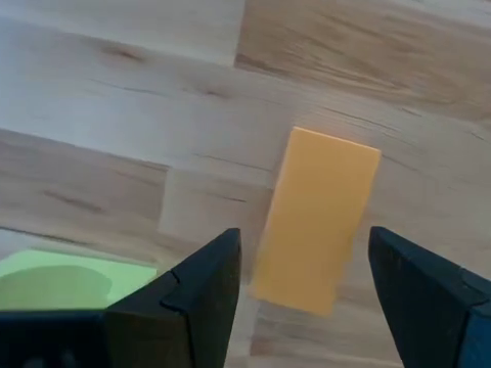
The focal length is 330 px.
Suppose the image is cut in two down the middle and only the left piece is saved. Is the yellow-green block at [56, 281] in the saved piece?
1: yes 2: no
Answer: 1
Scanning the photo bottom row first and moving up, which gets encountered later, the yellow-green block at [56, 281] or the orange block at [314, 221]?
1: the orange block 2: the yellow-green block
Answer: 1
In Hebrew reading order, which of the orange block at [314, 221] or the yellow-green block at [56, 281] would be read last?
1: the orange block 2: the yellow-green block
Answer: 2
